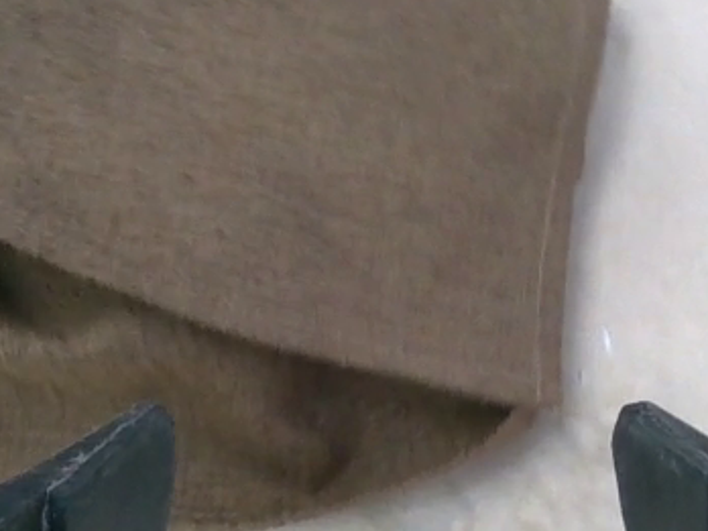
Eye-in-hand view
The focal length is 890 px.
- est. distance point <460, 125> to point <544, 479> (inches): 4.2
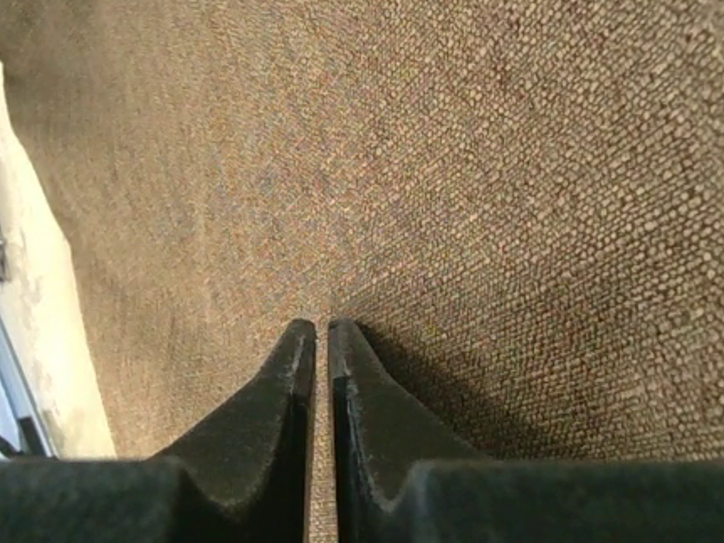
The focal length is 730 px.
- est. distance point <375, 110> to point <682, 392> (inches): 2.8
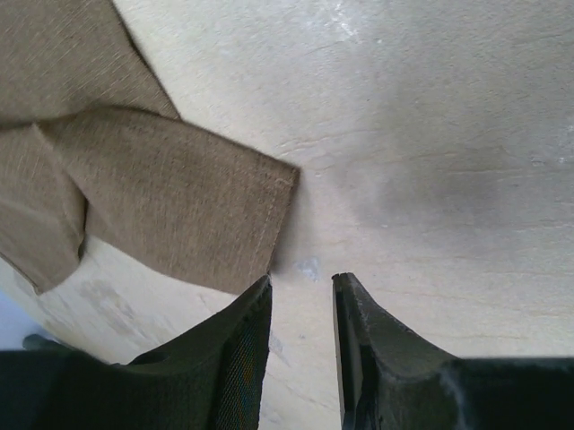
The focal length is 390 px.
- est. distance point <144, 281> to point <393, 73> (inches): 10.3
